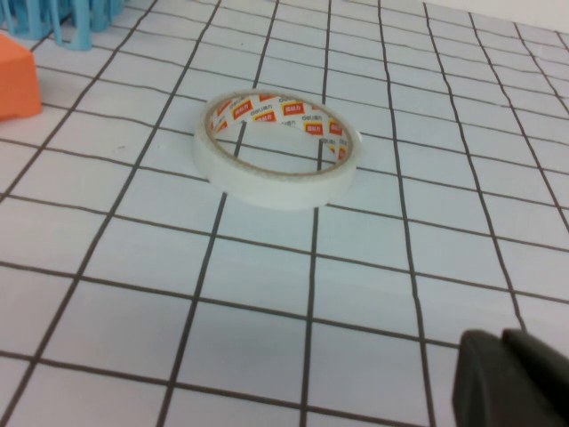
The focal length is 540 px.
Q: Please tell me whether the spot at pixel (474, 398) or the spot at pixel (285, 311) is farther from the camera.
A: spot at pixel (285, 311)
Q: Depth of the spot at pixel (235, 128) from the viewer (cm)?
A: 30.5
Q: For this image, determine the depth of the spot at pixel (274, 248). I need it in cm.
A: 24.1
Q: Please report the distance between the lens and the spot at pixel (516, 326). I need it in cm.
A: 23.3
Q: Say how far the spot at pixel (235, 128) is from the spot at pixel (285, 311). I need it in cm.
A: 12.9
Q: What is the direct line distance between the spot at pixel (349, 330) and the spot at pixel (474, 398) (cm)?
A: 11.8
